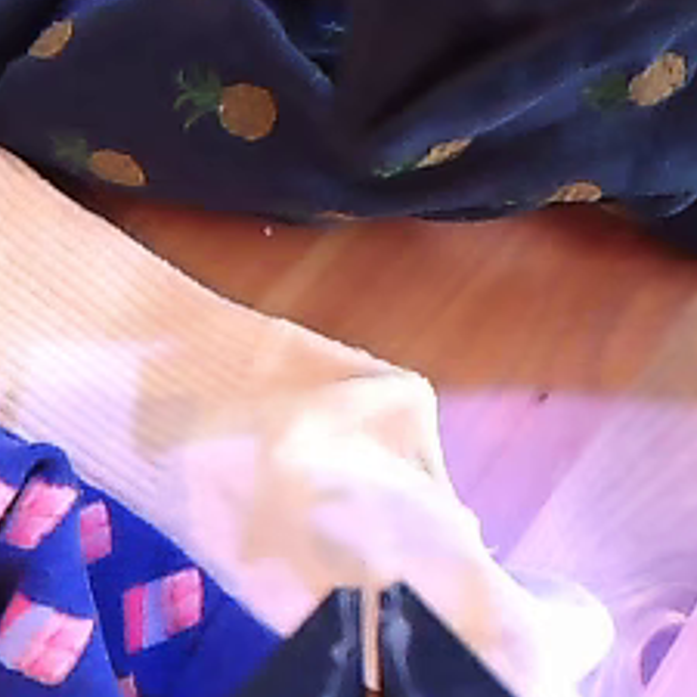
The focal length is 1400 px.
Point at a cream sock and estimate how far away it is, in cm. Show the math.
Position in the image: (274, 447)
Endpoints: (202, 563), (323, 340)
Size in the image = sqrt((323 - 202)**2 + (563 - 340)**2) = 254 px
True size ~ 6.4 cm
Depth = focal length * true size / size in the image = 1400 * 6.4 / 254 = 35.3 cm
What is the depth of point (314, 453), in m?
0.333
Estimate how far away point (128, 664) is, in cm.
31.3
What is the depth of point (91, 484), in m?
0.347
